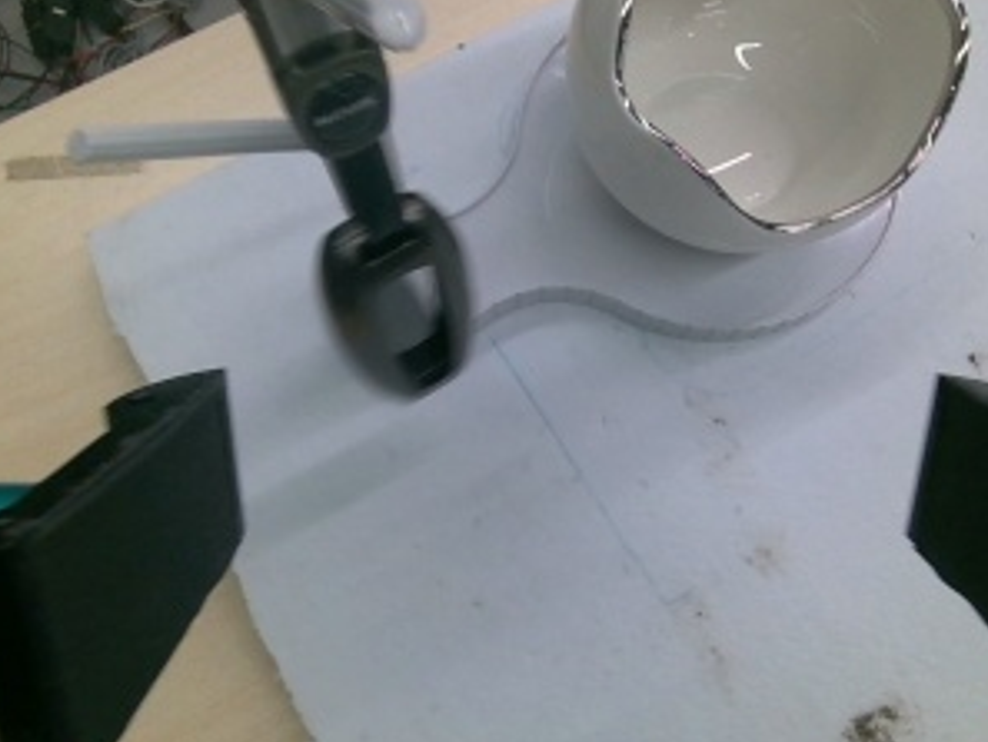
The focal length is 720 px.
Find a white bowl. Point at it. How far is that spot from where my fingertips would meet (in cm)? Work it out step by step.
Where the fingertips would meet: pixel (564, 410), depth ≈ 11.4 cm
White bowl: pixel (763, 74), depth ≈ 30.9 cm
Ahead = object depth - fingertip depth = 30.9 - 11.4 = 19.5 cm
Right of the fingertips ≈ 10.2 cm
Down from the fingertips ≈ -13.1 cm
Distance = √(ahead² + right² + down²) = √(19.5² + 10.2² + (-13.1)²) = 25.6 cm
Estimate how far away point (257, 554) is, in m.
0.28
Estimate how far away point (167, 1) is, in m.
1.14
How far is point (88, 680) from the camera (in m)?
0.06
